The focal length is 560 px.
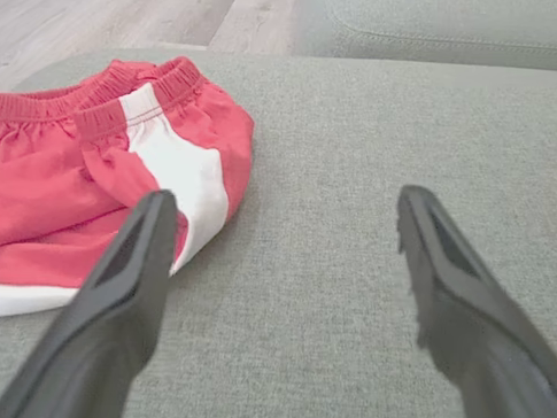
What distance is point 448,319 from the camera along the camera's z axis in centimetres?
8.1

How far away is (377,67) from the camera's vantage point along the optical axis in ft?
1.575

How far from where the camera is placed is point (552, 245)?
289 millimetres

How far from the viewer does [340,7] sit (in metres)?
0.713

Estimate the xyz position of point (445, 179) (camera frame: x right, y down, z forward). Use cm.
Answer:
(9.8, -1.8, 33.0)

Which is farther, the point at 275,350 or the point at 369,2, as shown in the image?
the point at 369,2

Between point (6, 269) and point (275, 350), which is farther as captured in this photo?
point (6, 269)

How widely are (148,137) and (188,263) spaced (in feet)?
0.253

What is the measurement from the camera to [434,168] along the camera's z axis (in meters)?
0.339

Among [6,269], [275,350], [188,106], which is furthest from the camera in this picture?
[188,106]

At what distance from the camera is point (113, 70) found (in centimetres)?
34.6

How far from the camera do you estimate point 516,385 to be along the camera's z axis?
2.63 inches

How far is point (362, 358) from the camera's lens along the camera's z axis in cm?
23.9

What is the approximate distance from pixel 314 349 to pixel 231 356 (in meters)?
0.035

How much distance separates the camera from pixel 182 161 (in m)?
0.273

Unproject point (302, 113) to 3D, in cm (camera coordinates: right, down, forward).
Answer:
(1.7, -6.8, 39.4)

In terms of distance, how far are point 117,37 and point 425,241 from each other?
1512 mm

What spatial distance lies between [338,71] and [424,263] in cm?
39.6

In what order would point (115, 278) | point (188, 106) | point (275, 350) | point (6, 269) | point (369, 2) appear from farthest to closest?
point (369, 2) > point (188, 106) > point (6, 269) > point (275, 350) > point (115, 278)

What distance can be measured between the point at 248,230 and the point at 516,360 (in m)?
0.229

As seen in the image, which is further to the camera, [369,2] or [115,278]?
[369,2]

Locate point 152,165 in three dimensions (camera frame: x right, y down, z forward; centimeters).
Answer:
(-6.1, -2.1, 27.2)

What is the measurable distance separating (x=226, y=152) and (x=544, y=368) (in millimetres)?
228
